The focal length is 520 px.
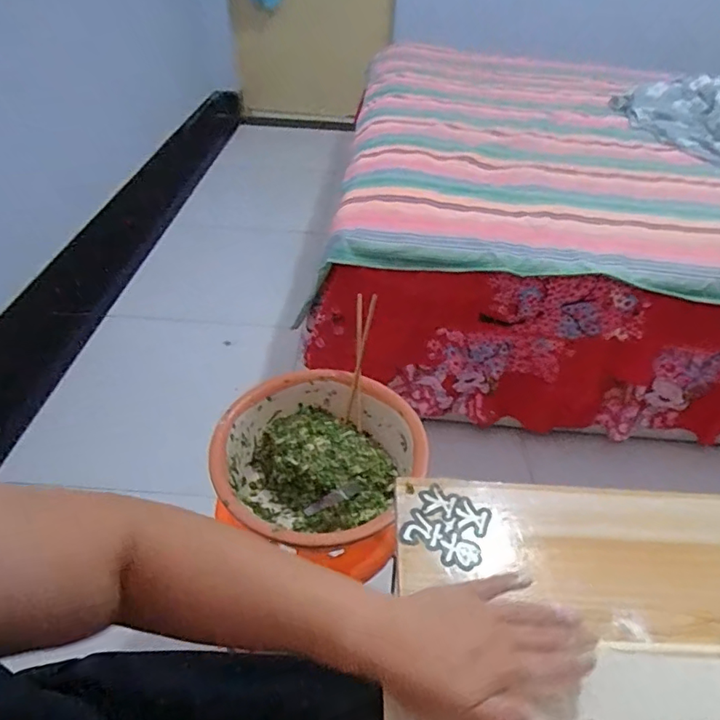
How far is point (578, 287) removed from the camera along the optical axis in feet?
3.288

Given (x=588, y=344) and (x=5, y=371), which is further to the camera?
(x=5, y=371)

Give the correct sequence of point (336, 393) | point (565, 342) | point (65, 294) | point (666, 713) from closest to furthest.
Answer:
point (666, 713), point (336, 393), point (565, 342), point (65, 294)

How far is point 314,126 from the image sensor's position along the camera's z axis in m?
2.715

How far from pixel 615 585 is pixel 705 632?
7.2 cm

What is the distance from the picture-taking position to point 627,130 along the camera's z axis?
1553mm

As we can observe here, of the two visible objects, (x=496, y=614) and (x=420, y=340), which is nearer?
(x=496, y=614)

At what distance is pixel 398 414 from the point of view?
31.48 inches

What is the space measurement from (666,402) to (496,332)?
1.494 feet

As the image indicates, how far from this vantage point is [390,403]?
0.791 meters

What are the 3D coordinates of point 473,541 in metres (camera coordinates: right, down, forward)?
(0.107, 0.171, 0.486)

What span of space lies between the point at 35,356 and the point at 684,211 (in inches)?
62.21

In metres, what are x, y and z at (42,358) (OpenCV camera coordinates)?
(-0.812, -0.003, 1.318)

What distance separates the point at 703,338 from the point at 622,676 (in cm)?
86.9

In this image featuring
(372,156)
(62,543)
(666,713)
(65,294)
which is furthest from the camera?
(65,294)

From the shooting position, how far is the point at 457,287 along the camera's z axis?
1008 mm

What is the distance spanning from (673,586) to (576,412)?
78.9 cm

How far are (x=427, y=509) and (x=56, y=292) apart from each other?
1.367 m

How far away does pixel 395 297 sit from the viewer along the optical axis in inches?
40.16

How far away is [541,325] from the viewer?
41.47 inches

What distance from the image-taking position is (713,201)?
117.2 cm

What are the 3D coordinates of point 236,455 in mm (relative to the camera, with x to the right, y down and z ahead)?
(-177, 137, 738)

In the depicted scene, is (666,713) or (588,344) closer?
(666,713)
